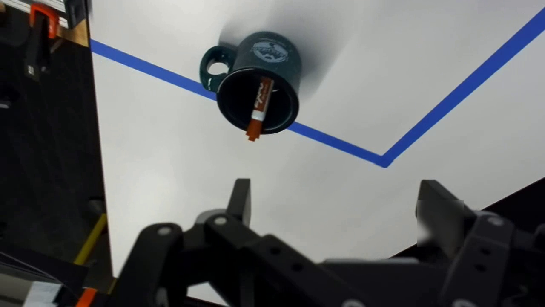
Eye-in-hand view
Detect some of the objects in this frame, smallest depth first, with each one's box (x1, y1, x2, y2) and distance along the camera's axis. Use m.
1. dark green mug: [200, 32, 301, 134]; 0.362 m
2. orange marker: [246, 77, 274, 141]; 0.397 m

